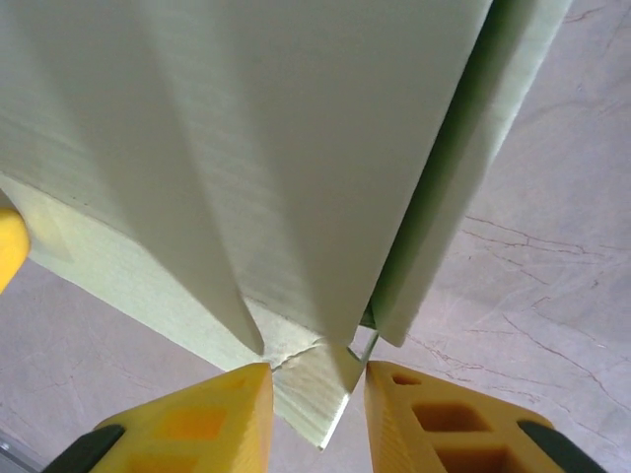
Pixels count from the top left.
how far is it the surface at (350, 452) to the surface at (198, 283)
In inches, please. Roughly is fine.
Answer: 4
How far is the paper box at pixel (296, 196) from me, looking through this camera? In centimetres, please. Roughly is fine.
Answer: 8
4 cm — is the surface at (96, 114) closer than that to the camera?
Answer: No
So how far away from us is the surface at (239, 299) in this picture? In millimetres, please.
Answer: 94
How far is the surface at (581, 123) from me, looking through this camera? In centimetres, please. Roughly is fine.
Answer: 9
